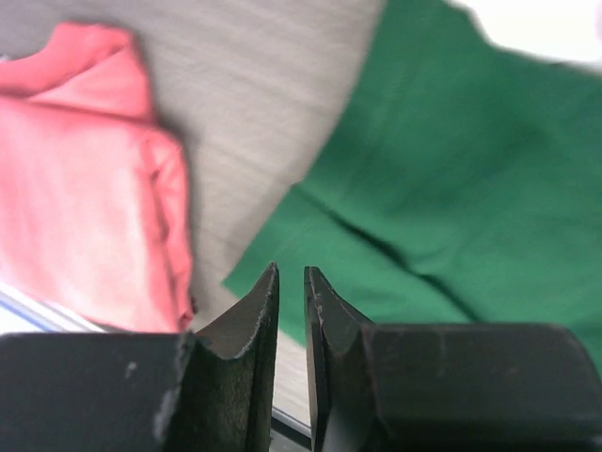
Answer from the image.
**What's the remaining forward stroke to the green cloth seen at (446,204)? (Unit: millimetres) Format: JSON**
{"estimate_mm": 45}

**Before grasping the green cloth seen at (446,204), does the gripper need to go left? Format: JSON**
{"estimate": false}

